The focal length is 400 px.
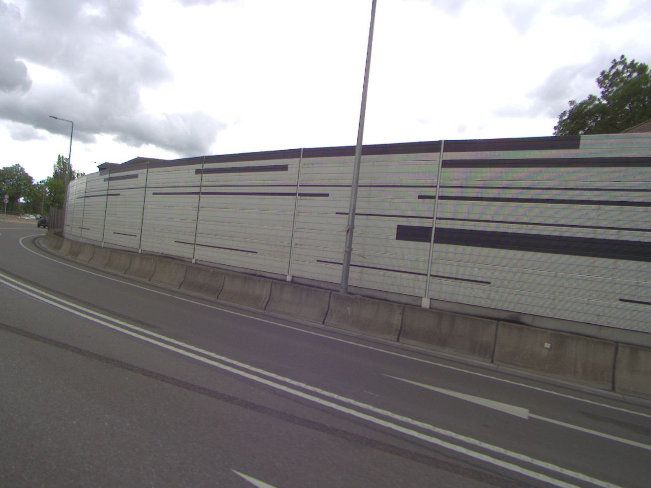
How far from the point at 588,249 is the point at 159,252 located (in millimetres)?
15575

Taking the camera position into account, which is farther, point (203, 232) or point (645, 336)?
point (203, 232)

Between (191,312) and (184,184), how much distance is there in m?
8.70

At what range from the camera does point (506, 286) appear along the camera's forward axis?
983cm

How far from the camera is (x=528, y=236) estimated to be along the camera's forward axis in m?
9.67

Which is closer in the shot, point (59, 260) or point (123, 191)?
point (59, 260)

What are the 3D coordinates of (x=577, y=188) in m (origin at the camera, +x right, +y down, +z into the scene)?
(5.62, -1.20, 9.29)

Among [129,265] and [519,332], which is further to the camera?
[129,265]

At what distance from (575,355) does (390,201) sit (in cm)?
557

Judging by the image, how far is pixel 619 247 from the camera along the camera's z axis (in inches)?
351

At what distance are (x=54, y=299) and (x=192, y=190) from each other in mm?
8636

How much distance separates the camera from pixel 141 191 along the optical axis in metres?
19.0

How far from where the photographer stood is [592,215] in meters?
9.14

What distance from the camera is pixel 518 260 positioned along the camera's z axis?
32.0 ft

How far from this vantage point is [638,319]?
8.68m

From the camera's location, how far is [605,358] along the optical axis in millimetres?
7718

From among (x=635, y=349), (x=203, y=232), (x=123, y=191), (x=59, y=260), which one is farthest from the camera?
(x=123, y=191)

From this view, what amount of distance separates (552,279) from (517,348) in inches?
80.6

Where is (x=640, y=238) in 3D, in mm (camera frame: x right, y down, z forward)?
(6576, -92, 8744)

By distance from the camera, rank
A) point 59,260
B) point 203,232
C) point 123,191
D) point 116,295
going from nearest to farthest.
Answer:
point 116,295 → point 203,232 → point 59,260 → point 123,191

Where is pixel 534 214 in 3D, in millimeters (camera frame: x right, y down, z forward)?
(4861, -643, 9646)

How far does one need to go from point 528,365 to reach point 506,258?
2.65 metres

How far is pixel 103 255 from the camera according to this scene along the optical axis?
715 inches
